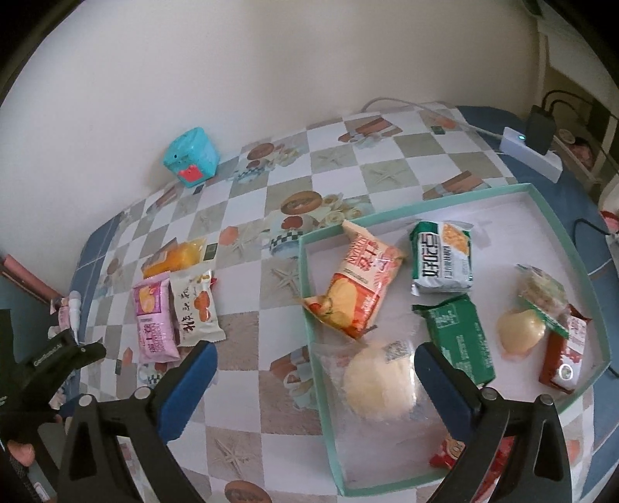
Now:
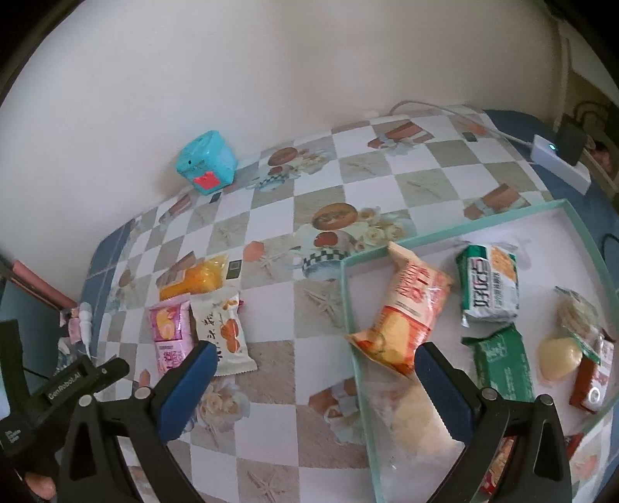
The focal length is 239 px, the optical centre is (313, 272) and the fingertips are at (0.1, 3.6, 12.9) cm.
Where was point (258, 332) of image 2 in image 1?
[227, 305]
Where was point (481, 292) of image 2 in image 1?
[431, 263]
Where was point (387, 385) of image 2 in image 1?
[339, 348]
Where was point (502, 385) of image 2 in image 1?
[454, 351]
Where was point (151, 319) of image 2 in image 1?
[134, 295]
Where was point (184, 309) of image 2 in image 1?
[164, 286]
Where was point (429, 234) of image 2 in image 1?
[381, 212]
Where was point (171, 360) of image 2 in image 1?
[151, 331]
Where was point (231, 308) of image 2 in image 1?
[204, 281]
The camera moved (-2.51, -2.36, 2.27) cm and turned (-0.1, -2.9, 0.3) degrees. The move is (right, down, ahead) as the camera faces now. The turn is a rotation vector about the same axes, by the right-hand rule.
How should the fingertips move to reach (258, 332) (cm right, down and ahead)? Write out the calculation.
In image 1: (227, 305)
Lens distortion: small
Without the rotation = (227, 305) rotated by (0.1, 2.9, -0.3) degrees = (241, 304)
Shift in y = 304 - 332 = -28 px
Pixels from centre = 304 - 272 = 32 px
Depth = (focal length * move down - pixels from centre * move ahead) / shift = (239 * (-2.36) - 32 * 2.27) / (-28) = (-564.04 - 72.64) / (-28) = -636.68 / (-28) = 22.7 cm
Right of the camera: about -5.6 cm
Down from the camera: about 6.0 cm
From the fingertips = (right, down, depth) - fingertips = (-5.6, 6.0, 22.7) - (0.1, 3.6, 12.9) = (-5.7, 2.4, 9.8) cm
Between the fingers? no
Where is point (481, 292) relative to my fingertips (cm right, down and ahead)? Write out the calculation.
In image 1: (431, 263)
Lens distortion: too large to triangulate
Estimated depth: about 15.1 cm
Right of the camera: about 13.0 cm
Down from the camera: about 1.5 cm
From the fingertips = (right, down, depth) - fingertips = (13.0, 1.5, 15.1) - (0.1, 3.6, 12.9) = (12.9, -2.1, 2.2) cm
Between the fingers? no
